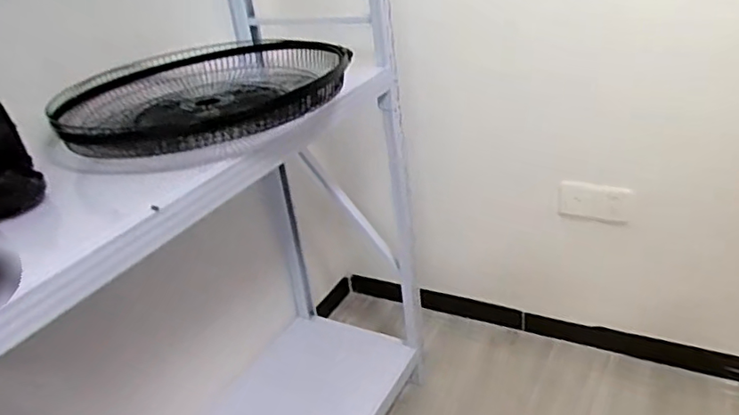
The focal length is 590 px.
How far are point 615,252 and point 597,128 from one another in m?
0.345

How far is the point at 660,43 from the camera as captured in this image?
4.847 ft

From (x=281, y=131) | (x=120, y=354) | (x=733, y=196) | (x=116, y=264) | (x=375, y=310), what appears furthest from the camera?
(x=375, y=310)

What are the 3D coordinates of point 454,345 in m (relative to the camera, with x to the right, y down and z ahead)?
(0.258, 0.418, 1.788)

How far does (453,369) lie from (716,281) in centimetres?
73.9

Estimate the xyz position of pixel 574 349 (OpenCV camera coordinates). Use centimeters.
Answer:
(59.8, 41.4, 171.7)

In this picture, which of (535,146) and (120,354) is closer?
(120,354)

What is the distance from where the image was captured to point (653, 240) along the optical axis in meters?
1.585

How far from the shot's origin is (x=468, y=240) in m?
1.632

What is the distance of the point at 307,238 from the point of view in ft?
6.187

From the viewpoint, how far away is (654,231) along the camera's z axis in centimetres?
157.7

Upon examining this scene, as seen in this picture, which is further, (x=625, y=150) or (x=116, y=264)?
(x=625, y=150)

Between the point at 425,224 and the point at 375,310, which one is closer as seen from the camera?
the point at 425,224

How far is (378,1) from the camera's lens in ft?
4.173

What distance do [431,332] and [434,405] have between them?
11.27 inches

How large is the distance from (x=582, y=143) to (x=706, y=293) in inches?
20.24

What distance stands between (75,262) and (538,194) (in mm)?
1232

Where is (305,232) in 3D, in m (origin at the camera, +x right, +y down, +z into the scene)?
(-0.202, 0.081, 1.872)

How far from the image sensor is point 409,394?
160.9 cm

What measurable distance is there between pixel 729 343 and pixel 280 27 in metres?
1.443

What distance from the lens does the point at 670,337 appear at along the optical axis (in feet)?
5.273

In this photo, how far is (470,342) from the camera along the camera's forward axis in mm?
1799

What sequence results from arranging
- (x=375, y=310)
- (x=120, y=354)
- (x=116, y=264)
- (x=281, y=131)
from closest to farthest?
(x=116, y=264)
(x=281, y=131)
(x=120, y=354)
(x=375, y=310)
